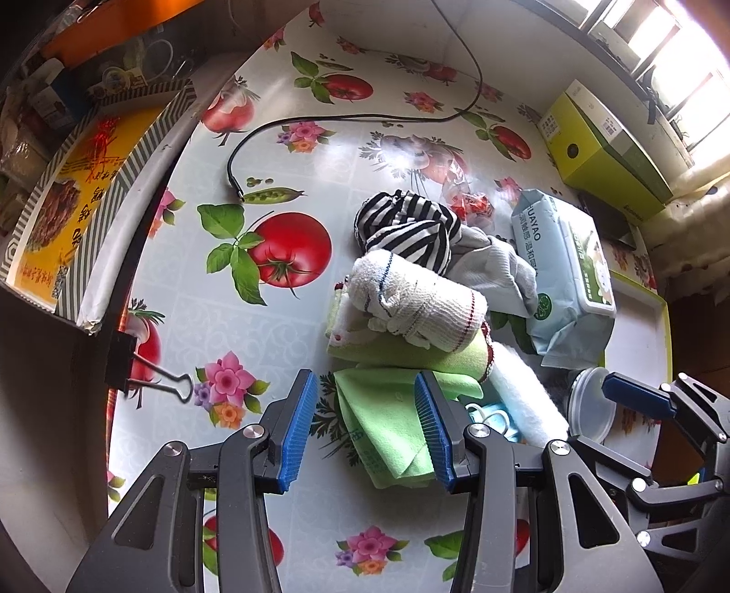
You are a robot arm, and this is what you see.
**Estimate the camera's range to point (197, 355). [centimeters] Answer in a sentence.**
Along the camera's viewing axis, point (197, 355) is 18.7 centimeters out.

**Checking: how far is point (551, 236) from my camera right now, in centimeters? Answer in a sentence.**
The estimated depth of point (551, 236) from the camera is 20.7 centimeters.

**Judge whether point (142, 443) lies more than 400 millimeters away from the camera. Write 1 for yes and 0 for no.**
0

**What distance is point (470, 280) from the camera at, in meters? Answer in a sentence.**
The estimated depth of point (470, 280) from the camera is 0.212 meters.

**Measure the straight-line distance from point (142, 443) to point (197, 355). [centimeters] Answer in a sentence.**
The 3D distance between point (142, 443) and point (197, 355) comes to 9.9 centimeters.

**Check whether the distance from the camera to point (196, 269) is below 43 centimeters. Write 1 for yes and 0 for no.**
1

